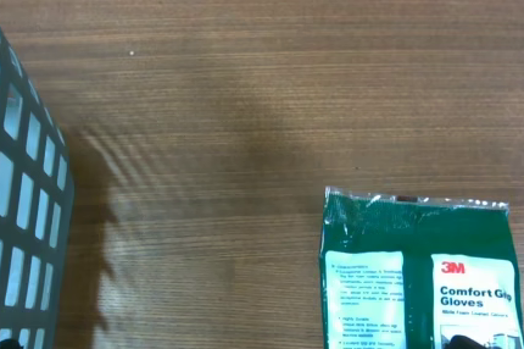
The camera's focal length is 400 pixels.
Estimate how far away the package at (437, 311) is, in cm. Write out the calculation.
Physical size: about 12.9 cm
Opposite edges: (323, 314), (519, 310)
Size in the image = sqrt((519 - 323)^2 + (314 - 310)^2) = 196 px
Depth = focal length * physical size / size in the image = 400 * 12.9 / 196 = 26.3 cm
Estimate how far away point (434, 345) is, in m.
0.251
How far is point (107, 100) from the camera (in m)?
0.316
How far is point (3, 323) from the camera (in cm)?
18.0
